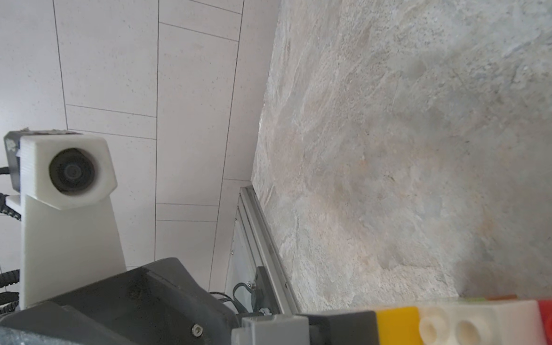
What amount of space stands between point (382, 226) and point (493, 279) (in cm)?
9.0

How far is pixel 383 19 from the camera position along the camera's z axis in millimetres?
246

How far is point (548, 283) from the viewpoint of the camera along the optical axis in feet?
0.394

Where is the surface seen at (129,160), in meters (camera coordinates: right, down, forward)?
(-0.266, -0.017, 0.611)

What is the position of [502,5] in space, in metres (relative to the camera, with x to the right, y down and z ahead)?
(0.111, -0.075, 0.153)

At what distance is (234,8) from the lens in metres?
0.549

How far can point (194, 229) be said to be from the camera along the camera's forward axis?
0.698 m

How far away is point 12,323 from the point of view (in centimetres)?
14.5

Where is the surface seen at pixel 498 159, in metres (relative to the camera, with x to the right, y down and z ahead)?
(0.108, -0.005, 0.147)

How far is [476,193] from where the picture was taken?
6.17 inches

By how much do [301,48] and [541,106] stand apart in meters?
0.312

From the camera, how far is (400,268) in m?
0.206

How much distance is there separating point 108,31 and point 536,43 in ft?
1.820

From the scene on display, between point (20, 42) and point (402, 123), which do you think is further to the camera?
point (20, 42)

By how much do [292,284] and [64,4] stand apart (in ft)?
1.608

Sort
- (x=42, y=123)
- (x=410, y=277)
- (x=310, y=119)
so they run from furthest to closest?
1. (x=42, y=123)
2. (x=310, y=119)
3. (x=410, y=277)

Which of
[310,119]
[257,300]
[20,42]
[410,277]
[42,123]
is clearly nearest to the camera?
[410,277]

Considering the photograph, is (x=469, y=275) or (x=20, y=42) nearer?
(x=469, y=275)

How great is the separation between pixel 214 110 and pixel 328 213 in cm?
36.5

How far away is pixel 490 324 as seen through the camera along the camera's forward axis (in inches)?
3.35

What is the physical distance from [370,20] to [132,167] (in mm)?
503

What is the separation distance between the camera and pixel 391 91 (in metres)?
0.230

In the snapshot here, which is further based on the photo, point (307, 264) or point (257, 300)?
point (257, 300)
